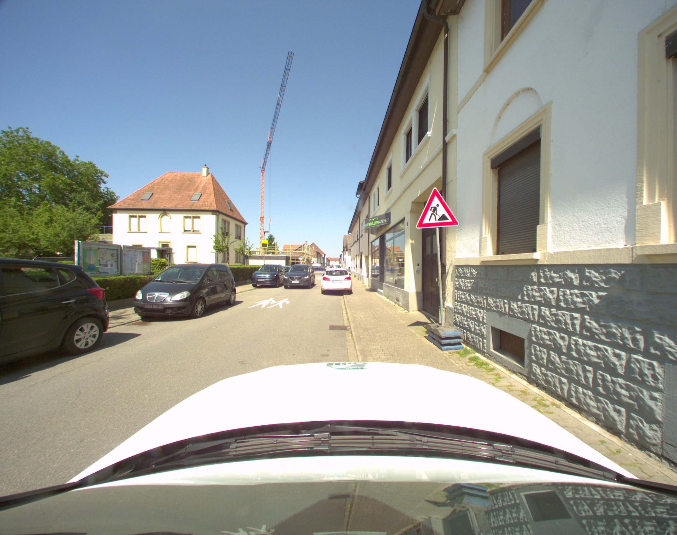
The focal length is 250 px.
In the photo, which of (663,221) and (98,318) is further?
(98,318)

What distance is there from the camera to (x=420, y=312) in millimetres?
7942

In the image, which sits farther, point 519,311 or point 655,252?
point 519,311

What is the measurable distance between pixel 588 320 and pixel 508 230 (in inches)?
68.7

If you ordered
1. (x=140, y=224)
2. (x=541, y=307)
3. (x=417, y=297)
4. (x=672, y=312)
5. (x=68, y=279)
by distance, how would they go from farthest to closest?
(x=140, y=224), (x=417, y=297), (x=68, y=279), (x=541, y=307), (x=672, y=312)

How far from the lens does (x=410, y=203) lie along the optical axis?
27.1 ft

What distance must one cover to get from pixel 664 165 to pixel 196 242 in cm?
3417

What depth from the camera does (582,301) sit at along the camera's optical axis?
8.08 ft

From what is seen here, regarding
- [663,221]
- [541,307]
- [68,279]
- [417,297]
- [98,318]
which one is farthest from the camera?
[417,297]

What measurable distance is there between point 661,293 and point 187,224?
35.4 meters

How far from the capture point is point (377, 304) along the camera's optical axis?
33.4ft

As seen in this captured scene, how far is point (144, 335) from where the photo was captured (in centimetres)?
552

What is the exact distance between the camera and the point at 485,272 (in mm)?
4062

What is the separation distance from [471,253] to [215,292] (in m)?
7.64

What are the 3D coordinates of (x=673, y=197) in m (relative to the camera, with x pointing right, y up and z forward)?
(2.52, 0.51, 1.93)

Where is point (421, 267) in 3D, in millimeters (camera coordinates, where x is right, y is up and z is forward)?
(2593, -59, 8415)

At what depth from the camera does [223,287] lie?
9229 mm

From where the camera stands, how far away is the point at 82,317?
4296mm

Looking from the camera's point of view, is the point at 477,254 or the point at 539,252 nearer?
the point at 539,252

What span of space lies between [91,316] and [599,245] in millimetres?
7242

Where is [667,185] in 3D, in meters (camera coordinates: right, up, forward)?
(2.50, 0.62, 1.95)

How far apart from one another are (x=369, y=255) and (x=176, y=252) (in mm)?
23930

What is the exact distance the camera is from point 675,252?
176 cm
